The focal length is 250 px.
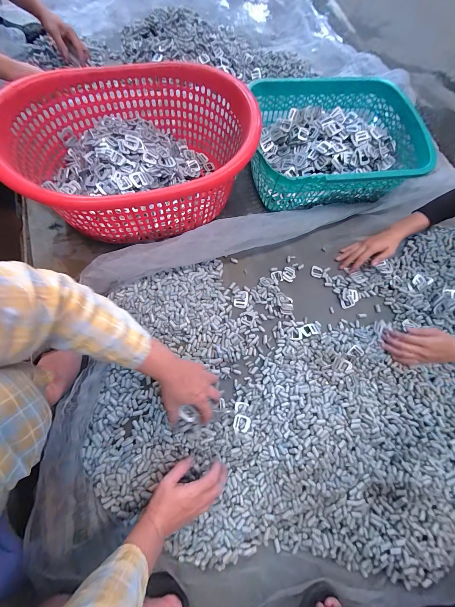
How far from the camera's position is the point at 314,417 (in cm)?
49.6

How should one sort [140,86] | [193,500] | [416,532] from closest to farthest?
[193,500], [416,532], [140,86]

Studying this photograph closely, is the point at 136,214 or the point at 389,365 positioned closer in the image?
the point at 136,214

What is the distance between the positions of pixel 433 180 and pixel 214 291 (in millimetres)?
725

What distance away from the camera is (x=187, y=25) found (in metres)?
0.782

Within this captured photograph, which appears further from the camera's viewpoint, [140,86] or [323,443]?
[140,86]

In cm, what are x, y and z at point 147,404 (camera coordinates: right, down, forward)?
(-16.7, 21.1, 51.5)

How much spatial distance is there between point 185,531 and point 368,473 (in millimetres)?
356

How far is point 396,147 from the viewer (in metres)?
0.682

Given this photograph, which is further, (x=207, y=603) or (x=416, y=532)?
(x=416, y=532)

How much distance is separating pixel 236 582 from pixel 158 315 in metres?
0.498

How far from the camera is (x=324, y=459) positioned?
47.5 cm

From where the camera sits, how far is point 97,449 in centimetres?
46.9

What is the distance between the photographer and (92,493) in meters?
0.441

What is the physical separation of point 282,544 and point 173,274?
0.582m

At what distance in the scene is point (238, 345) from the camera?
566mm

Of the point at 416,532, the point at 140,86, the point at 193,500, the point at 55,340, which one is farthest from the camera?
the point at 140,86

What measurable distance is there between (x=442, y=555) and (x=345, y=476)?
8.83 inches

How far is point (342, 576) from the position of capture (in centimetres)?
44.3

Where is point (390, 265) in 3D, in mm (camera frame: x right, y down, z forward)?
(435, -101, 660)

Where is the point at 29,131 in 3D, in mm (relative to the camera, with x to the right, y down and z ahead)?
(-427, -370, 531)

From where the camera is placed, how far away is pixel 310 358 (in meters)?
0.569

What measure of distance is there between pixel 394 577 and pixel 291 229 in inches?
28.54
